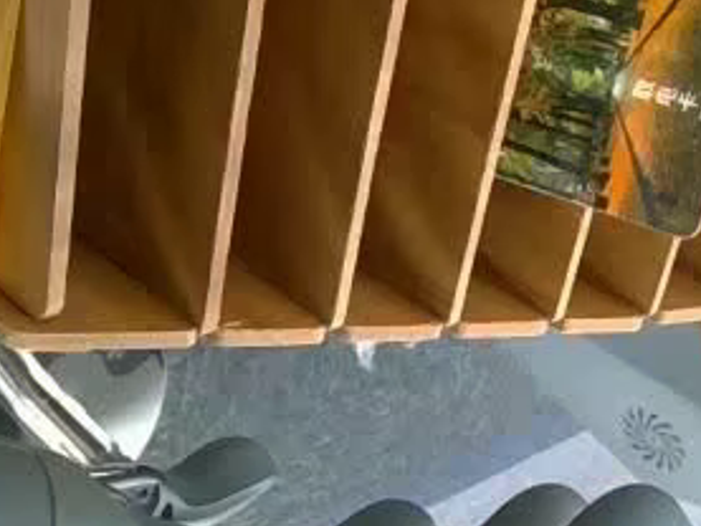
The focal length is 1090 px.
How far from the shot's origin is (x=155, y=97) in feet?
0.65

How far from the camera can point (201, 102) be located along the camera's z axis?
0.19 meters

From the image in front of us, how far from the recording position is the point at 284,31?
205mm

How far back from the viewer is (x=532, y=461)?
2.33 m

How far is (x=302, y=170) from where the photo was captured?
208 mm
